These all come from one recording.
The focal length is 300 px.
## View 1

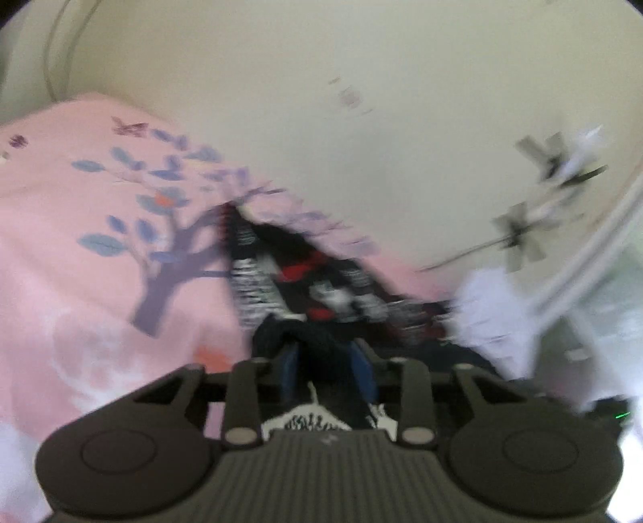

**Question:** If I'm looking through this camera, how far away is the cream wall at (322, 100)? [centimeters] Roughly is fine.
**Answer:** Roughly 41 cm from the viewpoint.

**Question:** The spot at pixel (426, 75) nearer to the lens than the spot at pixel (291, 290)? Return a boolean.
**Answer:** False

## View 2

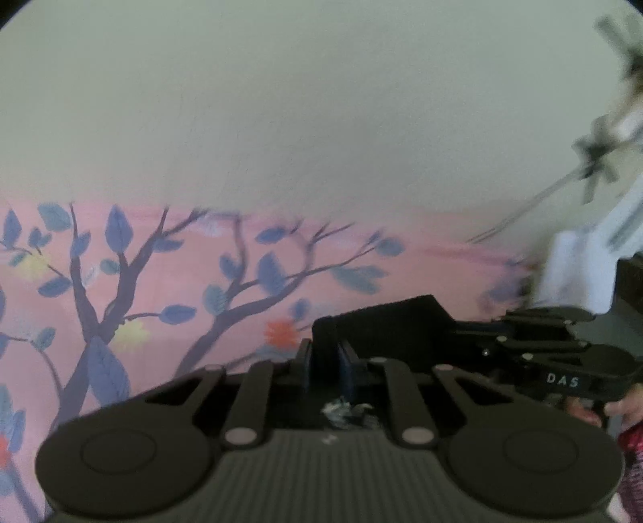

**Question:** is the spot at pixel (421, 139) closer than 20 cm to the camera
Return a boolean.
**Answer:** False

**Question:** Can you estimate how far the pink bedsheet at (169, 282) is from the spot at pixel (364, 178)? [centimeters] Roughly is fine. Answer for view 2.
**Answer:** They're about 19 cm apart.

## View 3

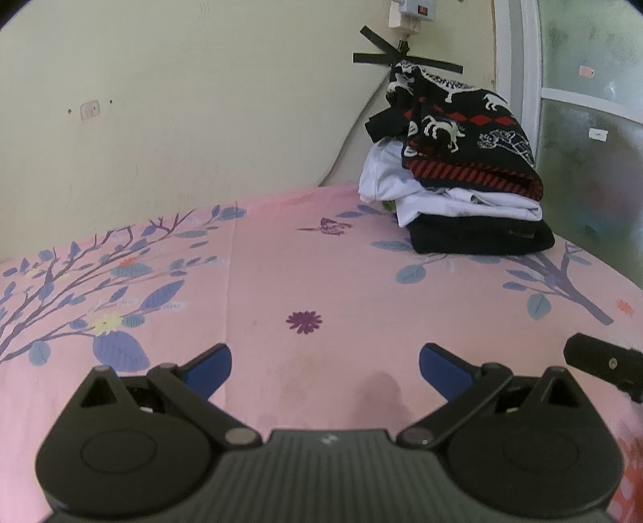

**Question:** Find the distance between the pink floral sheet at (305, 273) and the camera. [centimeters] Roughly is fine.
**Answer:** Somewhere near 27 cm.

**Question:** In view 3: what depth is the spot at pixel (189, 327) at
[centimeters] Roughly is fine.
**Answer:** Close to 20 cm.

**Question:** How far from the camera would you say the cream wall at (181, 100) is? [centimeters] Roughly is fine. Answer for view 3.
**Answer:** I'd estimate 33 cm.

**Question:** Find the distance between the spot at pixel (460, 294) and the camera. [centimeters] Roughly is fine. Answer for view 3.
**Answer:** Around 24 cm.

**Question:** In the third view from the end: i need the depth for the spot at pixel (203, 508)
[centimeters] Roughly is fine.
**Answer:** It's about 4 cm away.

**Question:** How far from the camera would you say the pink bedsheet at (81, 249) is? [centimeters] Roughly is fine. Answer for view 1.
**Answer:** I'd say 18 cm.

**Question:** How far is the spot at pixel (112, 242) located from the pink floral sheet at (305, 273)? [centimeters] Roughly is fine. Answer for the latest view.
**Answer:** The distance is about 31 cm.

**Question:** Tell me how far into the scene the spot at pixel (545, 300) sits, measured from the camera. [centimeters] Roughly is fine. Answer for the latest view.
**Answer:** I'd estimate 22 cm.

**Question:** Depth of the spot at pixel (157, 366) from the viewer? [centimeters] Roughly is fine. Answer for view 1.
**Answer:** About 17 cm.

